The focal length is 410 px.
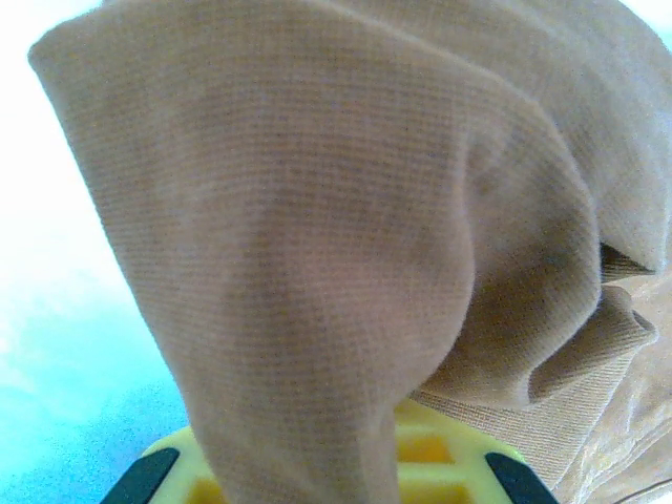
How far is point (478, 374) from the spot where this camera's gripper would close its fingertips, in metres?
0.035

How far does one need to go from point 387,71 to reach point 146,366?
0.378ft

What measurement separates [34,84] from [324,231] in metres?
0.094

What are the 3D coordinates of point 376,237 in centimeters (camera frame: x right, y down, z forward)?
(0.7, -0.3, 6.0)

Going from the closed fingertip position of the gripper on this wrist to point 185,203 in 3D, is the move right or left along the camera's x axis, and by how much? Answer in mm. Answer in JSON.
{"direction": "left", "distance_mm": 21}

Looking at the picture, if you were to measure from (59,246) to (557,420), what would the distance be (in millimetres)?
149

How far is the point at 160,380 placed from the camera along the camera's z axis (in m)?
0.133

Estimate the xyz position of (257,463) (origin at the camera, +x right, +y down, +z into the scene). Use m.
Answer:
(-0.010, 0.030, 0.059)

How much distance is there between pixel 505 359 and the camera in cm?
9.4

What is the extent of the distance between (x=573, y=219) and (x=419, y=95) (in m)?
0.042

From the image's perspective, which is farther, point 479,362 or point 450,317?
point 479,362

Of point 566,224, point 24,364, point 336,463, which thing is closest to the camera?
point 336,463

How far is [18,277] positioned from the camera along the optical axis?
0.110 m

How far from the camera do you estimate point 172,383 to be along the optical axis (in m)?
0.135

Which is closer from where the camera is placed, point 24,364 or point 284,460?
point 284,460

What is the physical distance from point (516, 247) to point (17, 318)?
12.8cm

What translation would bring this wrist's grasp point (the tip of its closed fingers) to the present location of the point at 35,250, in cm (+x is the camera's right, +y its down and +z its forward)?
(-8.0, -3.6, 1.6)

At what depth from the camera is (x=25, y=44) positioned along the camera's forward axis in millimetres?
99

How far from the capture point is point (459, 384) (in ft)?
0.324

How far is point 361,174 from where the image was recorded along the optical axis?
0.190 ft

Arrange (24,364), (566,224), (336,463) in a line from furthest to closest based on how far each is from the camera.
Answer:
(24,364)
(566,224)
(336,463)

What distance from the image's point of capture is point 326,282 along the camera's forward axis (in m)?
0.057

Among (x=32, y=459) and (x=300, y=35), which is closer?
(x=300, y=35)

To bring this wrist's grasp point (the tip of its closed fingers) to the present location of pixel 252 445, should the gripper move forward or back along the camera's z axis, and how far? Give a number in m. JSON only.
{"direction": "back", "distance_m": 0.036}

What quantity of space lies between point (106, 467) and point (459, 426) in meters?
0.120

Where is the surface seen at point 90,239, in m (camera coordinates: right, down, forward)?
(-0.067, -0.004, 0.115)

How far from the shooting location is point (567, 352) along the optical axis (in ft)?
0.363
